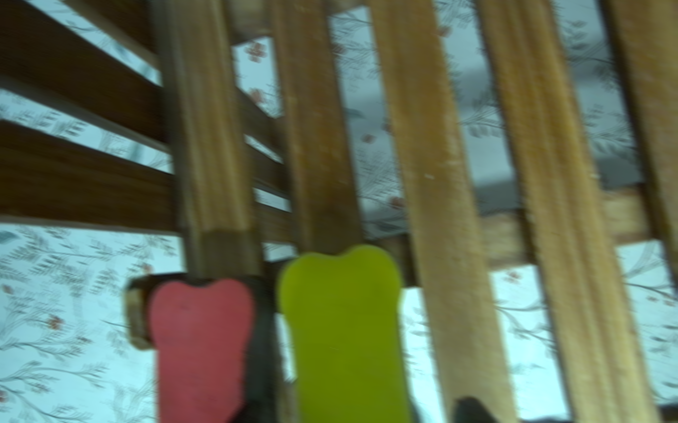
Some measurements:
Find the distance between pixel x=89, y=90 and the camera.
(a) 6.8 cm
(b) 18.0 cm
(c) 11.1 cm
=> c
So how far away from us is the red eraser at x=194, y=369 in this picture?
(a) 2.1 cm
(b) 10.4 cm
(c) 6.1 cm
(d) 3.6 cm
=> b
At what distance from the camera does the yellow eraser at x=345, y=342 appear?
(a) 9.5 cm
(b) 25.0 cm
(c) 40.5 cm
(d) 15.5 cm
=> a
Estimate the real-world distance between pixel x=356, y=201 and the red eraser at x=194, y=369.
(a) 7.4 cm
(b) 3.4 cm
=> a
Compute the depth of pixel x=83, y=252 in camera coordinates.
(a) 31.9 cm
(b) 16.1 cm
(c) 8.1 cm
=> a
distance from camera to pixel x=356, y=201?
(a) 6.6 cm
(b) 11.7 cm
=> b
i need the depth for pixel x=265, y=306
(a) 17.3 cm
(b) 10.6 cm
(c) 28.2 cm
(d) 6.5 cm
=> b
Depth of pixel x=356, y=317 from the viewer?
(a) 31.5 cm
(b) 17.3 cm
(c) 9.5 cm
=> c
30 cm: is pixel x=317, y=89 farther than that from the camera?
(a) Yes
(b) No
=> b
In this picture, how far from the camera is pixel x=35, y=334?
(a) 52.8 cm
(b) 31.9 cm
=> b
